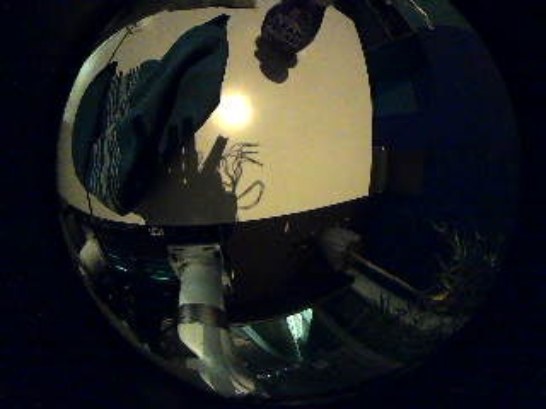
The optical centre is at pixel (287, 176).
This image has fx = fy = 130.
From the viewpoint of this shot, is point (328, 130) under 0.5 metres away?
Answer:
Yep.
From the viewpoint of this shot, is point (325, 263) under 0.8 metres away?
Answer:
Nope.
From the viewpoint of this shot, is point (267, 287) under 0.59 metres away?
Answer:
Nope.
